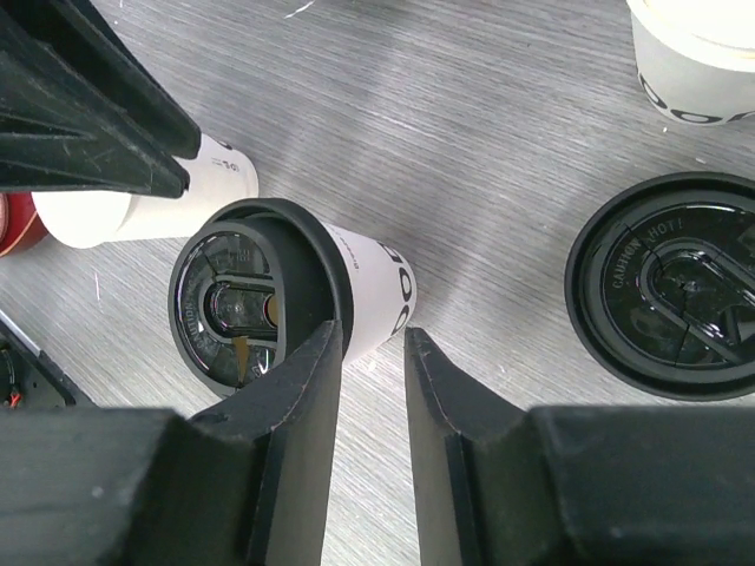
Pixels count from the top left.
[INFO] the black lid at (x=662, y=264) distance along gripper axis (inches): 1.3
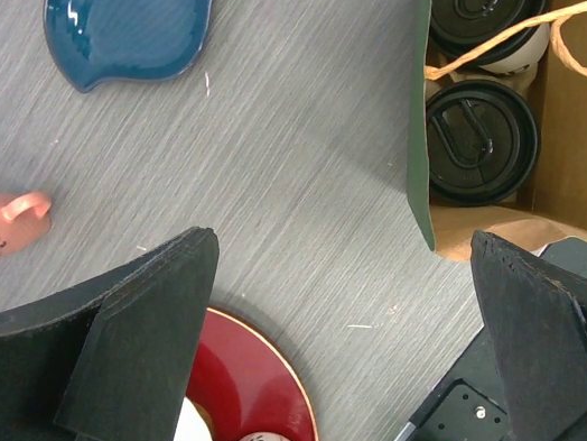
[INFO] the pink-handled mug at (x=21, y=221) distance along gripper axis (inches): 6.1
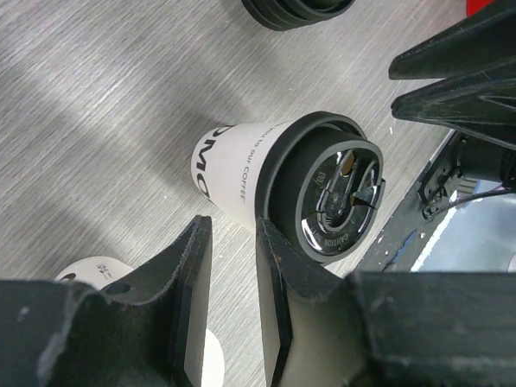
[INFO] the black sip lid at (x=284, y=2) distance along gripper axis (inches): 6.6
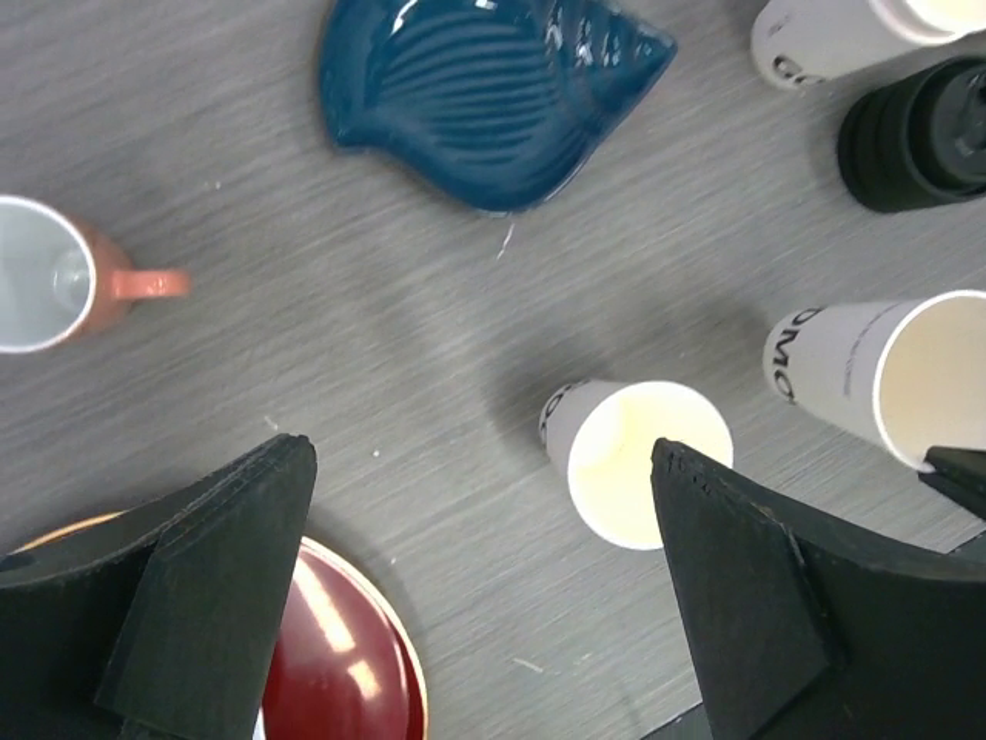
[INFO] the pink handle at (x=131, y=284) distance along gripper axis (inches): 5.4
